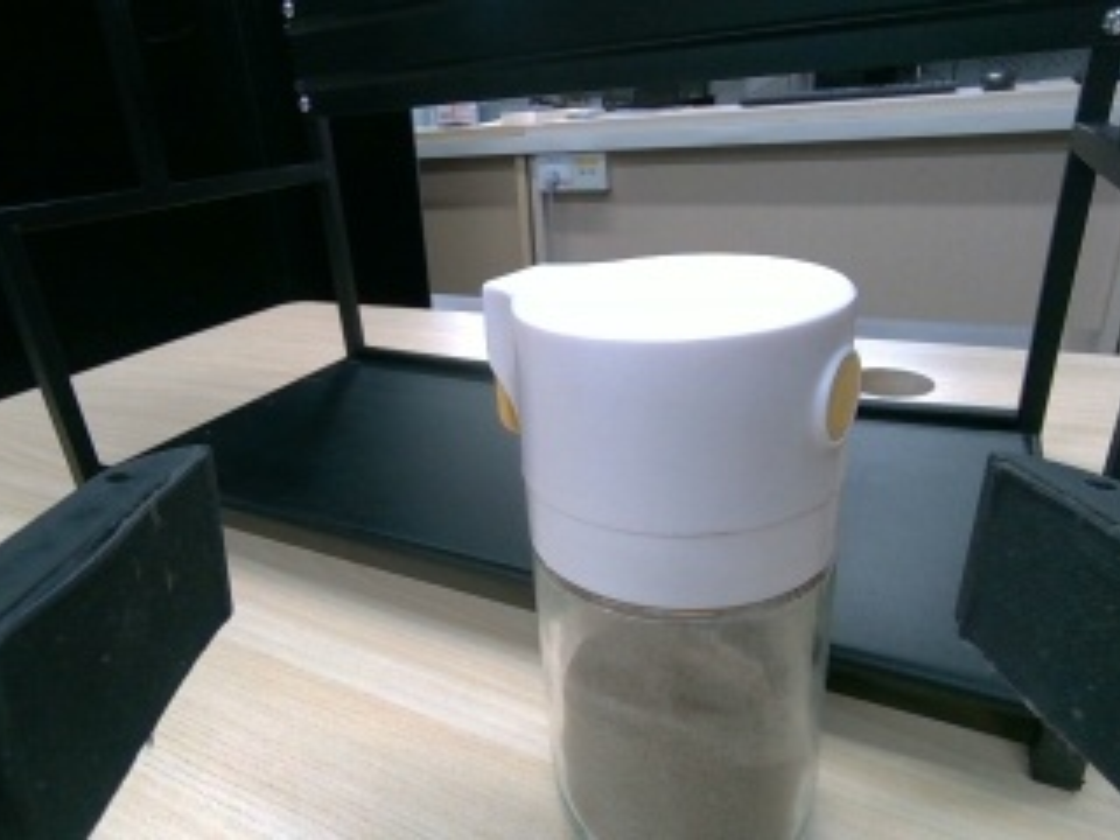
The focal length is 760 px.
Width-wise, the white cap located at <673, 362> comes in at 55 mm.
